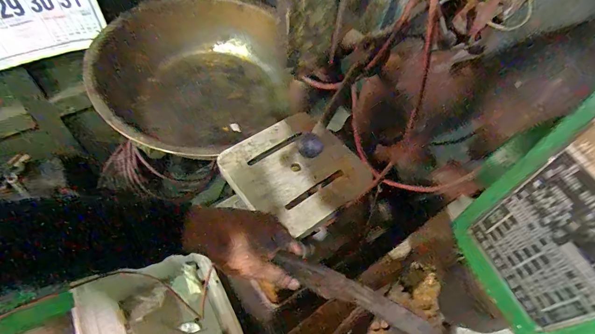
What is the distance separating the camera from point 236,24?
1.242 m

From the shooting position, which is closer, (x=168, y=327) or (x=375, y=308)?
(x=375, y=308)

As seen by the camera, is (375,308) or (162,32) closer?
(375,308)

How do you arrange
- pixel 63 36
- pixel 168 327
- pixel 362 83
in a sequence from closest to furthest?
pixel 362 83 → pixel 63 36 → pixel 168 327

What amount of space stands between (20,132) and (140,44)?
20.68 inches

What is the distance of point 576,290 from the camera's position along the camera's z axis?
0.140 metres

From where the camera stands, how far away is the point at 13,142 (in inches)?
43.02

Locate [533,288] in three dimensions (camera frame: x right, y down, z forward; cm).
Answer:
(11.7, 6.0, 16.1)

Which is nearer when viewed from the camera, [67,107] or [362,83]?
[362,83]

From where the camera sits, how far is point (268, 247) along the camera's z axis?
1.240ft

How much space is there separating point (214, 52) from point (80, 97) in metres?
0.496

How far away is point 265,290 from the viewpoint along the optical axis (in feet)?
2.931

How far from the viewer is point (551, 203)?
0.469 feet

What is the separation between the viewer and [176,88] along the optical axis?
1190 mm

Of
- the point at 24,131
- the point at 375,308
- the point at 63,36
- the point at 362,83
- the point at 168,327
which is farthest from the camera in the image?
the point at 168,327

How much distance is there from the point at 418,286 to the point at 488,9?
1.592ft

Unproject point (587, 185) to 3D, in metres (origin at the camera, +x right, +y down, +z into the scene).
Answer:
(0.115, 0.007, 0.128)

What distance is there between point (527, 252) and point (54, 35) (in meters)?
1.241

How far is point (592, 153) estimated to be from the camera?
0.406ft

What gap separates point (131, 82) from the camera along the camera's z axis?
1.139 meters

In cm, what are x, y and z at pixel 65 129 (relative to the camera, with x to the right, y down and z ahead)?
(-85.0, -13.6, 118.4)

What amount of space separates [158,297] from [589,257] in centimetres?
143.0

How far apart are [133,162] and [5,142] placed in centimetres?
40.0
